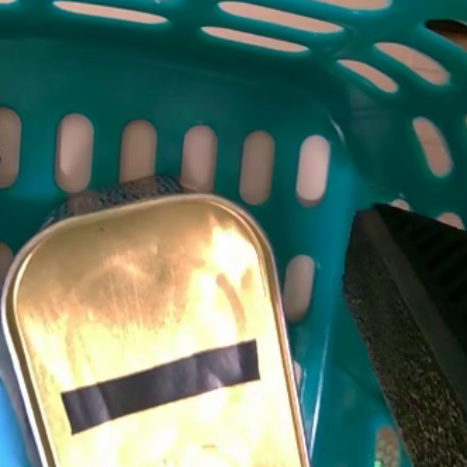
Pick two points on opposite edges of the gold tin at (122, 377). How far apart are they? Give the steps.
Physical span ≈ 5.3 cm
Endpoints: (23, 395), (286, 350)
Apparent span = √((286 − 23)² + (395 − 350)²) = 267 px
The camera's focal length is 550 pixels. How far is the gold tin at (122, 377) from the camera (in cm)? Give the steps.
Distance = focal length × physical span ÷ apparent span = 550 × 5.3 ÷ 267 = 10.9 cm
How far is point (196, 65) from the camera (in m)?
0.156
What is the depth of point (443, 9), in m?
0.089
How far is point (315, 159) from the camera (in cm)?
16.9
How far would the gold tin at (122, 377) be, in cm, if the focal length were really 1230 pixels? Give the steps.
Distance = focal length × physical span ÷ apparent span = 1230 × 5.3 ÷ 267 = 24.4 cm
